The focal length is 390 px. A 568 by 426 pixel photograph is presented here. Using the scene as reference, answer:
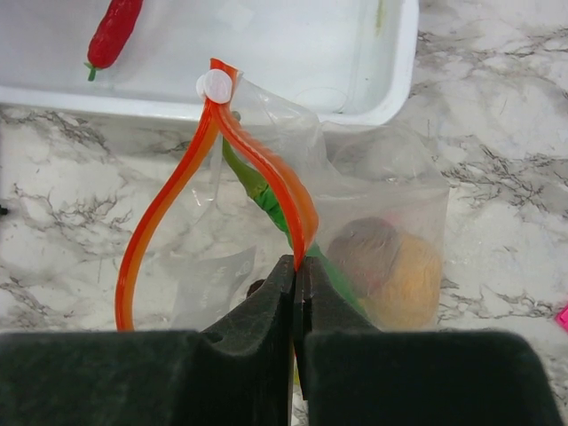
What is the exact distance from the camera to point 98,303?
48.2 centimetres

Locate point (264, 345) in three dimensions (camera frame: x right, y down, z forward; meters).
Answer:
(-0.003, 0.023, 0.066)

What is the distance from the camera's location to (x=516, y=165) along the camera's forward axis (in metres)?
0.388

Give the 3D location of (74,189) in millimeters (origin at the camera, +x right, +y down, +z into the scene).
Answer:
(-261, -29, 504)

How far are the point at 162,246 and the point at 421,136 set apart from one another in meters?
0.325

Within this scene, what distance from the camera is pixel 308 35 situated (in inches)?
17.80

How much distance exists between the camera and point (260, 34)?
1.526 feet

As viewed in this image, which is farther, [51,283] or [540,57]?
[51,283]

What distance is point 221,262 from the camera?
45.2 cm

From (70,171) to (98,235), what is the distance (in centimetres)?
9.2

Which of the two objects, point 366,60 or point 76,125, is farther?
point 76,125

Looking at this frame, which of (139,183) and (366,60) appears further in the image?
(139,183)

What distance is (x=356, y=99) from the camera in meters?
0.433

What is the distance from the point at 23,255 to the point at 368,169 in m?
0.443

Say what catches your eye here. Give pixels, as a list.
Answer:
- brown ball [365, 253]
- orange fruit [414, 276]
- clear zip-top bag [383, 204]
- green pod [258, 191]

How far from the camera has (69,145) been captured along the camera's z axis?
1.678ft

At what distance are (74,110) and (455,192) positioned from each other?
374mm

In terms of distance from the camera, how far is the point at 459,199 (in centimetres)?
39.9
